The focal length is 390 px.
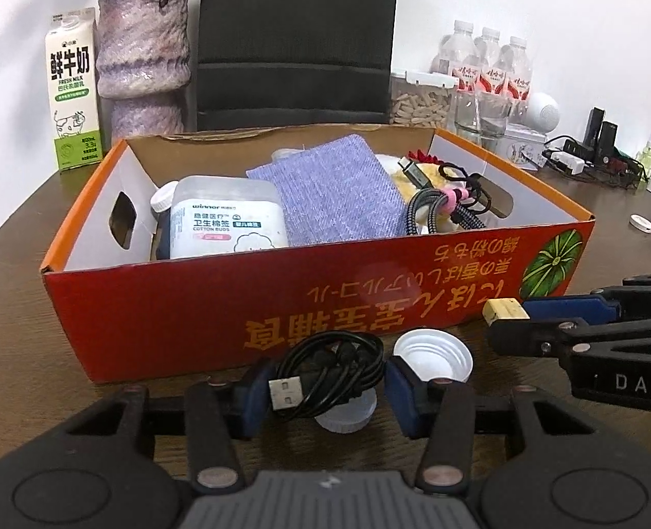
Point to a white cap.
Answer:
(433,351)

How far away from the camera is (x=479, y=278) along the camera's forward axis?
0.207 m

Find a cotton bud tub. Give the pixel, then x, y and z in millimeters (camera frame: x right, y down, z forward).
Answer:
(224, 219), at (-53, -23, 196)

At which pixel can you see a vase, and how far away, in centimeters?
(142, 60), 38.8 centimeters

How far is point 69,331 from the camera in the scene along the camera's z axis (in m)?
0.146

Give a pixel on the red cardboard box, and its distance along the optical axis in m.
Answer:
[314,307], 0.180 m

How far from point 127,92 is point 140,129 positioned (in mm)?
57

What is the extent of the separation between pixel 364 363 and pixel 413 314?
65 millimetres

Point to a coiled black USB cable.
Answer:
[330, 374]

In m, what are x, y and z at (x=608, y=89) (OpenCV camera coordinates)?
(0.658, -0.414, 0.649)

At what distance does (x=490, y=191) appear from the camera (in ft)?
1.071

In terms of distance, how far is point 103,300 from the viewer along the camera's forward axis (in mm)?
143

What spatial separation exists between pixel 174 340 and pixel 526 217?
273 mm

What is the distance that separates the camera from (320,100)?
48.1cm

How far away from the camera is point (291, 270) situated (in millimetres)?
163

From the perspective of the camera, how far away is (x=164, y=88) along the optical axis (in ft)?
1.392

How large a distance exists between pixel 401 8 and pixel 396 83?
0.565ft

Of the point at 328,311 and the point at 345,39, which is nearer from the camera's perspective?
the point at 328,311

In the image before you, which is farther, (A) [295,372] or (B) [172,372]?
(B) [172,372]

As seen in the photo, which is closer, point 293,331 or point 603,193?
point 293,331

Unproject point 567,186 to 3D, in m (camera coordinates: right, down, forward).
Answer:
(0.391, -0.129, 0.524)

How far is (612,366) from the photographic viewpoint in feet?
0.314
